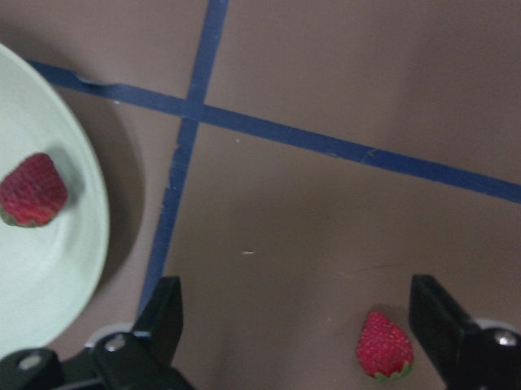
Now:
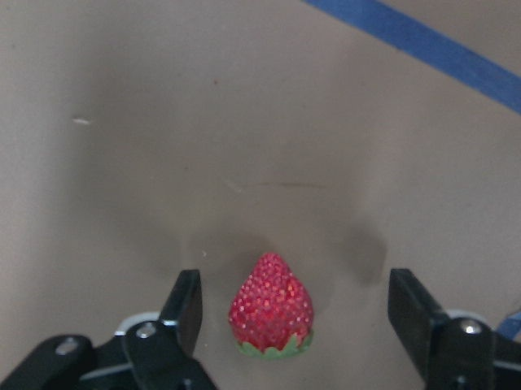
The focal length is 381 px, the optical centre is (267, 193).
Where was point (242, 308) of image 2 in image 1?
[368, 351]
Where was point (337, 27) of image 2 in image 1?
[394, 176]
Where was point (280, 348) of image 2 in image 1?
[399, 372]
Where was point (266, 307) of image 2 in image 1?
[385, 347]
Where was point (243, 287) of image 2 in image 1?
[363, 337]
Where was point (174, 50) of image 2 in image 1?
[301, 204]
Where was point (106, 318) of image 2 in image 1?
[268, 373]
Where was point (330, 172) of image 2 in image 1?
[403, 256]
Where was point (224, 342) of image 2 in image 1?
[349, 376]
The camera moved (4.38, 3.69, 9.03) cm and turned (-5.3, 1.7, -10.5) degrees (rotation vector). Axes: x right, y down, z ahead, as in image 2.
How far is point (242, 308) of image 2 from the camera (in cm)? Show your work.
Match in image 1: (368, 351)
Lens distortion: small
Without the rotation = (368, 351) rotated by (5.3, -1.7, 10.5) degrees = (327, 324)
Shift in x = 327 − 242 = 85 px
Pixels from centre = 327 − 267 = 60 px
Depth = (focal length × move right − pixels from centre × move ahead) / shift = (381 × 4.38 − 60 × 9.03) / 85 = (1668.78 − 541.8) / 85 = 1126.98 / 85 = 13.3 cm
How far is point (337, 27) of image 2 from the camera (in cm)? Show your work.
Match in image 1: (394, 176)
Lens distortion: small
Without the rotation = (394, 176) rotated by (5.3, -1.7, 10.5) degrees = (386, 163)
Shift in y = 163 − 27 = 136 px
Pixels from centre = 163 − 193 = -30 px
Depth = (focal length × move down − pixels from centre × move ahead) / shift = (381 × 3.69 − (-30) × 9.03) / 136 = (1405.89 − (-270.9)) / 136 = 1676.79 / 136 = 12.3 cm
